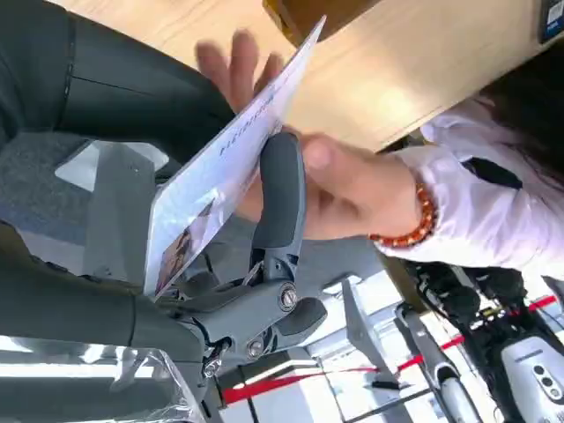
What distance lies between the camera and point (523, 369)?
1450 mm

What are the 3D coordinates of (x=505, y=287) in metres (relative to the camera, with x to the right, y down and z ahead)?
(0.879, 0.302, 1.582)

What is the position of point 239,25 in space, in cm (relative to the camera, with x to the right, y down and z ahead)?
(-3.8, -16.4, 33.5)

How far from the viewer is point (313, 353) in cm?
535.8

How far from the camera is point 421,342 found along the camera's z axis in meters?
1.661

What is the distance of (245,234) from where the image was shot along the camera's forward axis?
7.443 ft

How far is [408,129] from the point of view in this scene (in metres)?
0.590

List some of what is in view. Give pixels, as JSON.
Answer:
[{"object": "card", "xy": [226, 159]}]

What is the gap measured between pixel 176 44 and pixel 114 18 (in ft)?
0.182

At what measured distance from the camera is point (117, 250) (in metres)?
1.062

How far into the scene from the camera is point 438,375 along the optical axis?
158.0 centimetres

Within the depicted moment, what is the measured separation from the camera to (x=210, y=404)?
0.986 meters
